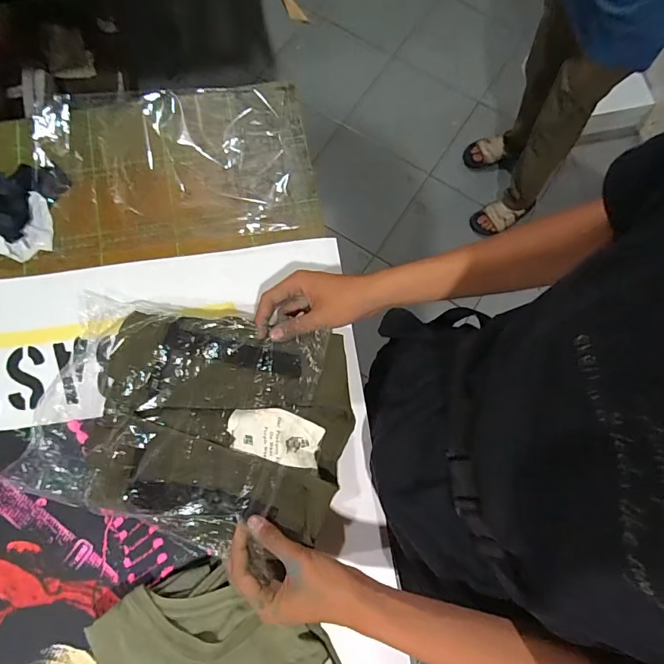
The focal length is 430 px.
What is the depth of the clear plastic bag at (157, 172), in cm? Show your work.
Edge pixels: (33, 160), (303, 121)
True size ≈ 37.6 cm
Size in pixels = √((303 − 33)² + (160 − 121)²) = 273 px
Depth = focal length × true size / size in pixels = 430 × 37.6 / 273 = 59.2 cm
